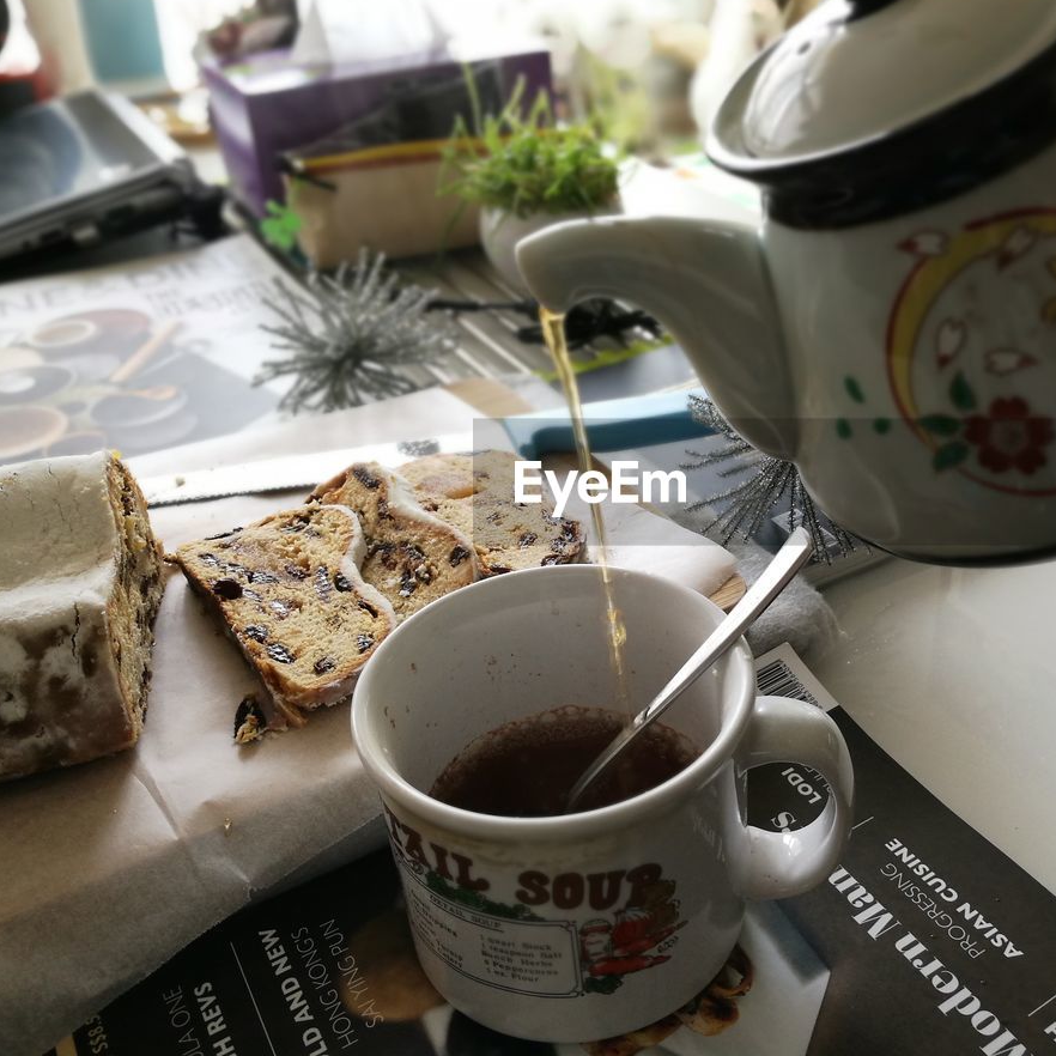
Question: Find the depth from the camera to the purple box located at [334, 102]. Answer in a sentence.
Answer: The z-distance from the camera to the purple box located at [334, 102] is 900 millimeters.

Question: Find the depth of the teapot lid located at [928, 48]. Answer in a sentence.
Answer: The z-distance from the camera to the teapot lid located at [928, 48] is 346 millimeters.

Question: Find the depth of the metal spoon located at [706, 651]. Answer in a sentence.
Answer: The z-distance from the camera to the metal spoon located at [706, 651] is 436 millimeters.

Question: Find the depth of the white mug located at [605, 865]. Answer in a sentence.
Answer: The z-distance from the camera to the white mug located at [605, 865] is 398 millimeters.

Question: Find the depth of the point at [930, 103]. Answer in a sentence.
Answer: The z-distance from the camera to the point at [930, 103] is 341 millimeters.

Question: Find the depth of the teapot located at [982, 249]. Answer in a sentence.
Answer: The z-distance from the camera to the teapot located at [982, 249] is 346 millimeters.

